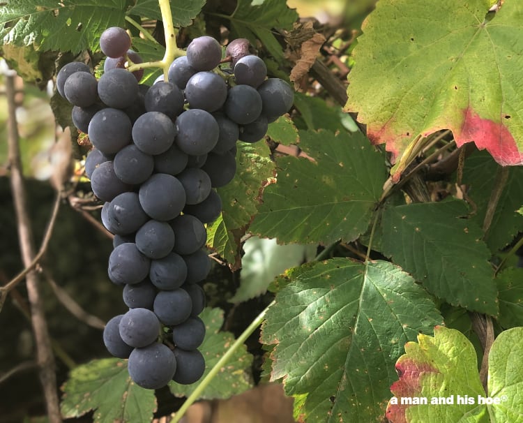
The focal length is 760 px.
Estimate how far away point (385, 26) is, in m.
0.308
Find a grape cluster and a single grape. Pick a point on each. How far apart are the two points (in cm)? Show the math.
Grape cluster: pixel (165, 184), depth ≈ 25.5 cm
Single grape: pixel (152, 366), depth ≈ 25.7 cm
Difference across the image ≈ 6.1 cm
Depth difference = 25.7 - 25.5 = 0.2 cm
Total distance = √(difference across the image² + depth difference²) = √(6.1² + 0.2²) = 6.1 cm
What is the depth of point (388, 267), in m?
0.317
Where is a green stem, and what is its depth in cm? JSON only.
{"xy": [372, 235], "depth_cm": 33.2}
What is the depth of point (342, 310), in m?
0.311
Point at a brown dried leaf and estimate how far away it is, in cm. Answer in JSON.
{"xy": [305, 54], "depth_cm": 34.0}
